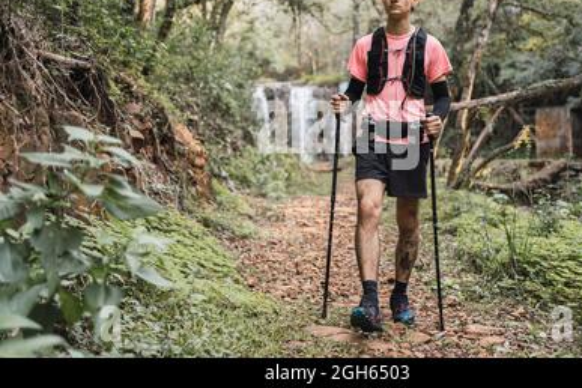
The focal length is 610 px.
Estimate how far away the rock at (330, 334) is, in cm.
395.1
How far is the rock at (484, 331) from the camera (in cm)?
412.9
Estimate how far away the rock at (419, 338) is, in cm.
396.7
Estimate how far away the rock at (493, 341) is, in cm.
390.2
